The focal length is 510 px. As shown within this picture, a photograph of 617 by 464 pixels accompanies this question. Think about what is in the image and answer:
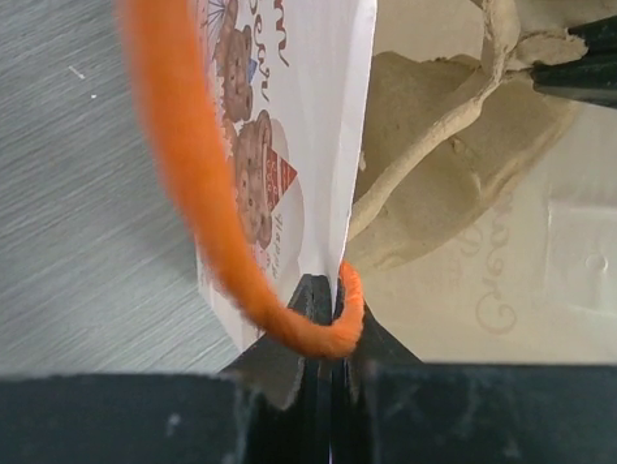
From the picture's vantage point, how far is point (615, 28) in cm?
12.4

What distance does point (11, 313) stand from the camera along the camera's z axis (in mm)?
354

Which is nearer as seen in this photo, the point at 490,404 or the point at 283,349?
the point at 490,404

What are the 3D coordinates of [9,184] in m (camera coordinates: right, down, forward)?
(-0.194, -0.031, 0.342)

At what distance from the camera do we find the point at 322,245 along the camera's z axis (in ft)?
0.453

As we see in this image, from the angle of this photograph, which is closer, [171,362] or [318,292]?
[318,292]

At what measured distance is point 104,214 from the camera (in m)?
0.363

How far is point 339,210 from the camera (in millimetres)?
127

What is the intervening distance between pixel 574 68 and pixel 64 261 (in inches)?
13.20

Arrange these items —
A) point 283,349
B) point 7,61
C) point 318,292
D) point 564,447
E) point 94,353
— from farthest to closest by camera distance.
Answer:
1. point 94,353
2. point 7,61
3. point 318,292
4. point 283,349
5. point 564,447

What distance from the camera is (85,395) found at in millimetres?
34

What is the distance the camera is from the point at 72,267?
0.361m

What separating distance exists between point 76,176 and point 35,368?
0.445ft

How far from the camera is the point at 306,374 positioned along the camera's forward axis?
0.079 meters

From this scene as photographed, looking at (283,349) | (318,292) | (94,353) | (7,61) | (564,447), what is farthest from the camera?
(94,353)

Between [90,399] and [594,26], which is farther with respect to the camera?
[594,26]

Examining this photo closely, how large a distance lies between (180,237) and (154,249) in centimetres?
2.0

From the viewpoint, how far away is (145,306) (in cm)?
38.1

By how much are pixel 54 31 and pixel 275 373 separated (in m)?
0.338

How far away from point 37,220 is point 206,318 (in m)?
0.135

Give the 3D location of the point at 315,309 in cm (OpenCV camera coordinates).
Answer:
(0.2, 1.7, 11.4)

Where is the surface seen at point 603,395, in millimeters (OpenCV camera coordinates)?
(19, 11, 32)

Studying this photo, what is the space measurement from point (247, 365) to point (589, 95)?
0.119 metres
